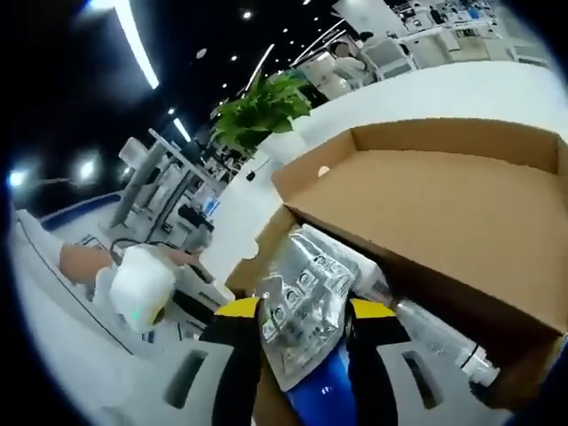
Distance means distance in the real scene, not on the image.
<question>What's the spatial distance between pixel (403,207) and pixel (262,249)? A rough figure will do.</question>
<answer>Roughly 17 centimetres</answer>
<question>Is pixel (262,249) more in the foreground than pixel (441,130)? Return a boolean.</question>
<answer>False</answer>
<question>Which one is closer to the lens, pixel (403,207) or pixel (438,299), in this image?</question>
<answer>Pixel (438,299)</answer>
<question>What is the distance between the camera and pixel (184,177)? A rough figure will do.</question>
<answer>Roughly 203 centimetres</answer>
<question>What is the true 3D distance from pixel (184,177) to pixel (441,130)? A rough figure will do.</question>
<answer>Roughly 250 centimetres</answer>
<question>Camera distance of pixel (344,249)? A rough figure will do.</question>
<answer>Roughly 14 centimetres</answer>
<question>Distance from pixel (387,92) to pixel (344,249)? A rough figure will do.</question>
<answer>Roughly 64 centimetres</answer>
